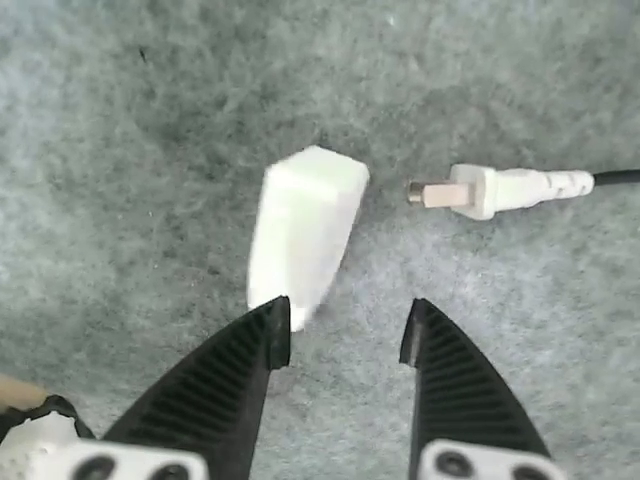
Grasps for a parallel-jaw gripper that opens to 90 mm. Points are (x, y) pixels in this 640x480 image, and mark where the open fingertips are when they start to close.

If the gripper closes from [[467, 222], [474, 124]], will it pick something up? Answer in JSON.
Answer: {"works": true}

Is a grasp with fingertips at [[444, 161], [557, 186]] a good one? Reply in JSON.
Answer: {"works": false, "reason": "too_narrow"}

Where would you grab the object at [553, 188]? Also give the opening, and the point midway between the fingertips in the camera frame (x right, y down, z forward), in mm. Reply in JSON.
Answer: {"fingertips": [[494, 226], [510, 112]], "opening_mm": 37, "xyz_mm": [52, -20, 136]}

